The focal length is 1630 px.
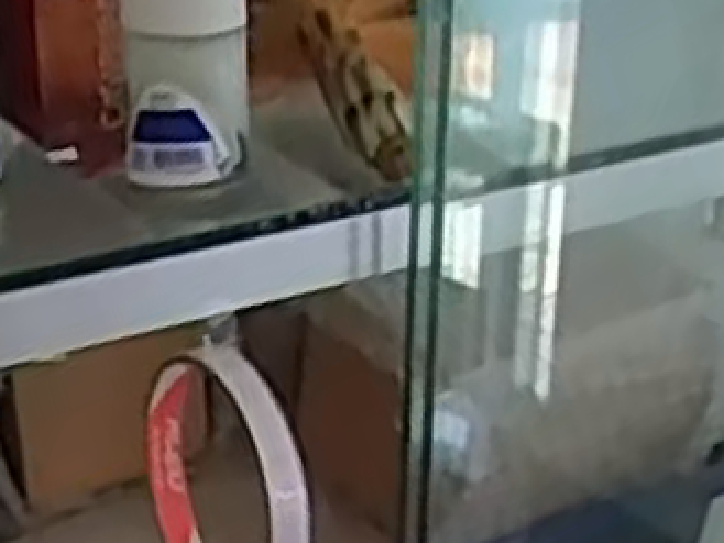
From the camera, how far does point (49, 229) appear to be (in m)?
0.520

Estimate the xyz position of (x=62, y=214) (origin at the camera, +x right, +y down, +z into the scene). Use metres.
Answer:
(-0.096, -0.019, 0.519)

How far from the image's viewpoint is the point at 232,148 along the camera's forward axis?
480 mm

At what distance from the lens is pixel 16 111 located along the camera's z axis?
0.510 m

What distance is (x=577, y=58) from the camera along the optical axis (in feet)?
7.802

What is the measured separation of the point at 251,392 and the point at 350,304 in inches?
5.94

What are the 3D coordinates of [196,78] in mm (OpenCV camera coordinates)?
(-48, -56, 474)

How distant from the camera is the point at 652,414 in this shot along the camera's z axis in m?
0.646

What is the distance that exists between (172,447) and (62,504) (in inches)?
5.21

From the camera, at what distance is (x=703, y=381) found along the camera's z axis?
64.8 centimetres

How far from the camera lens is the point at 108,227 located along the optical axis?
51.6 cm

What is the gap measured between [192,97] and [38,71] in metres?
0.060

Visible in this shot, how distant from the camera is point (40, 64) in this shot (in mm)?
497

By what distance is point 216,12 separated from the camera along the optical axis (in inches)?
18.52

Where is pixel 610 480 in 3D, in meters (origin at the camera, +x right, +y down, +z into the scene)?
(0.098, 0.083, 0.651)

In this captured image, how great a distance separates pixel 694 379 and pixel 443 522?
0.128 metres
